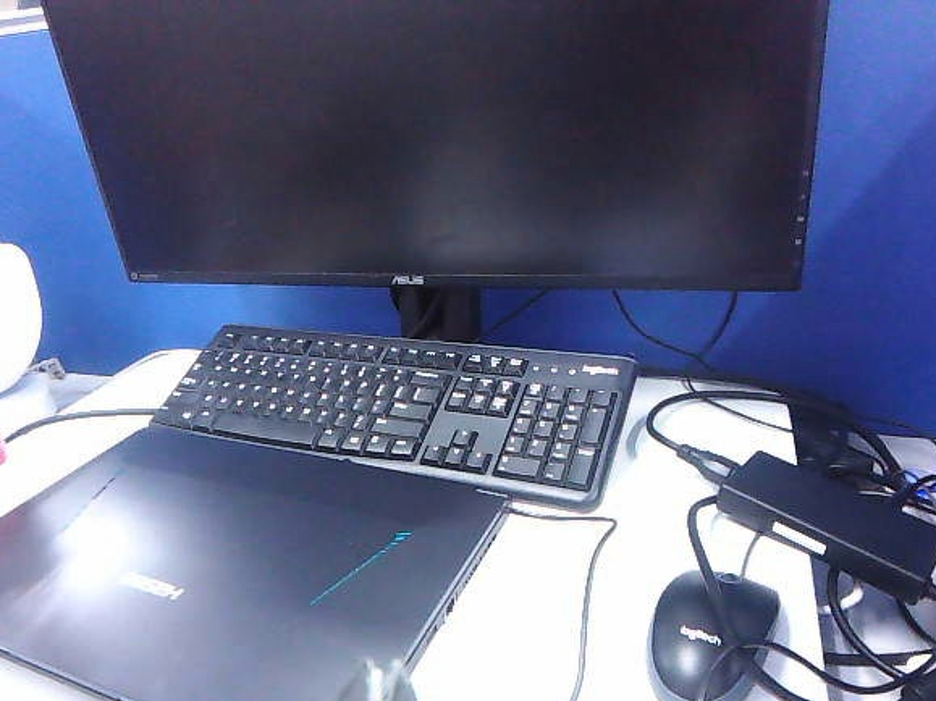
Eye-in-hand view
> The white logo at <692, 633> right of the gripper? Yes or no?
yes
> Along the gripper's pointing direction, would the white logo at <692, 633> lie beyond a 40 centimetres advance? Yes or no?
no
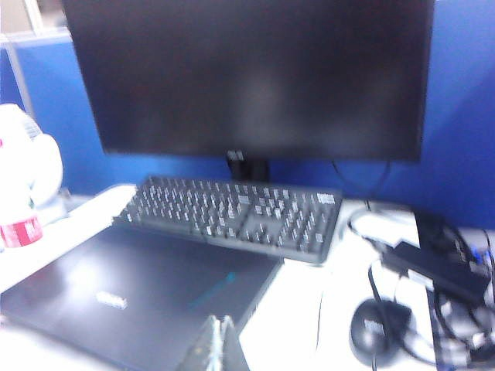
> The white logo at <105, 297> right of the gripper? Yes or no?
no
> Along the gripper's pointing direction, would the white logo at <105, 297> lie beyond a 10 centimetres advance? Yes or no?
yes
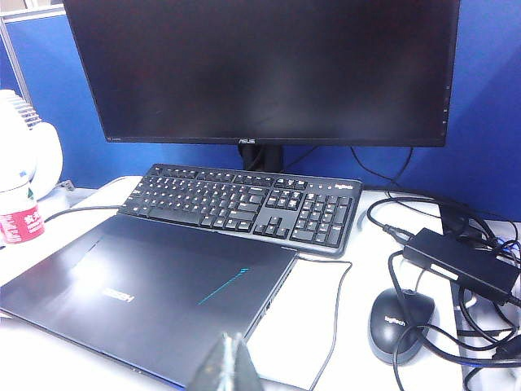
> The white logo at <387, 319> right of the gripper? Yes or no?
yes
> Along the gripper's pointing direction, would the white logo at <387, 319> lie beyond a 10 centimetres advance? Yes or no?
yes
